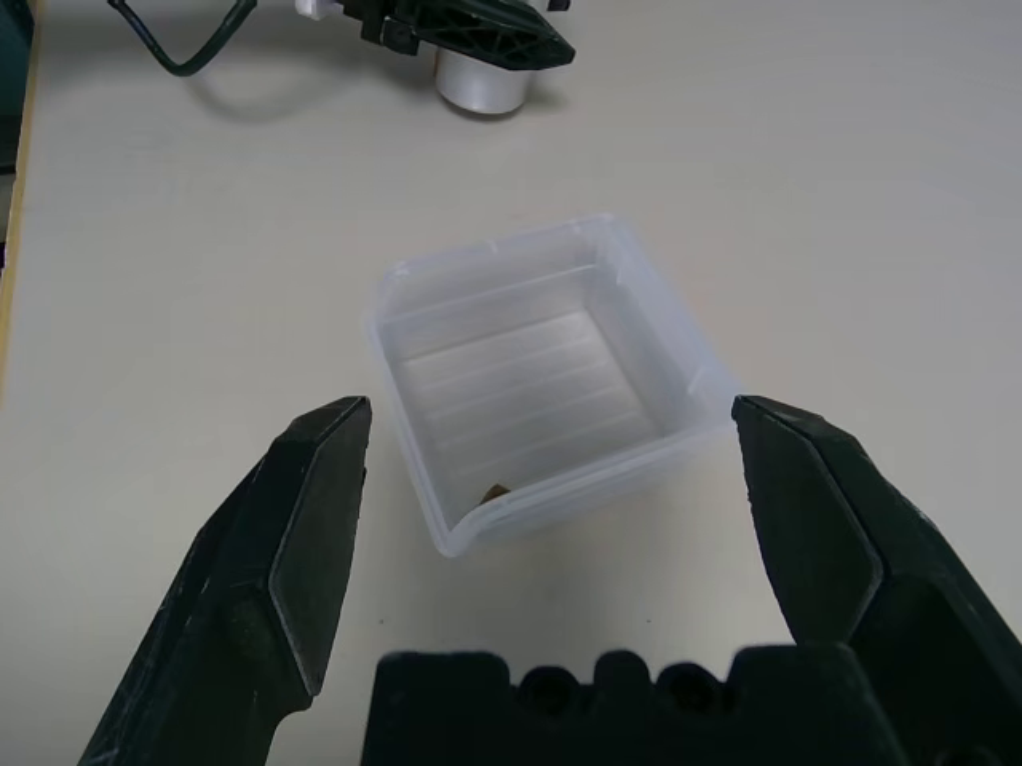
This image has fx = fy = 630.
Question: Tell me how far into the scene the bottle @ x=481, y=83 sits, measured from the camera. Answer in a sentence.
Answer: In camera coordinates, the bottle @ x=481, y=83 has a depth of 12.6 inches.

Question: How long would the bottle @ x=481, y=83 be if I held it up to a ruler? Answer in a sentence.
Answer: The overall length of the bottle @ x=481, y=83 works out to 1.9 inches.

